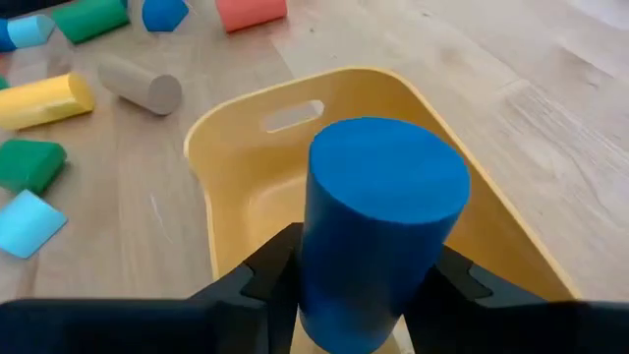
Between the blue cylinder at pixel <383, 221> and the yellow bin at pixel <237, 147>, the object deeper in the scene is the yellow bin.
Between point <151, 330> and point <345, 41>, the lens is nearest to point <151, 330>.
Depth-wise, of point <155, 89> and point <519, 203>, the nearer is point <519, 203>.
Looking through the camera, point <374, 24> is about 279 millimeters away.
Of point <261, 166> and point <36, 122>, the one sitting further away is point <36, 122>.
